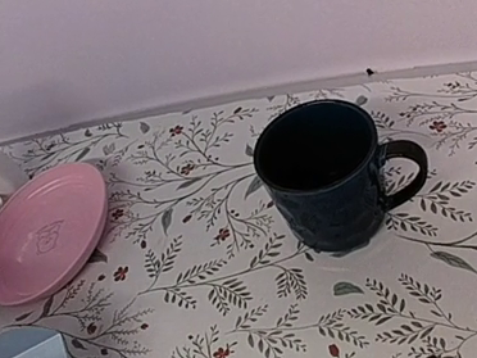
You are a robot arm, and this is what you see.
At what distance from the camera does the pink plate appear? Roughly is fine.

Around 48 cm.

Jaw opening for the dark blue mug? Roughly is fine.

Approximately 11 cm.

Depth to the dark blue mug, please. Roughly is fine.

The depth is 34 cm.

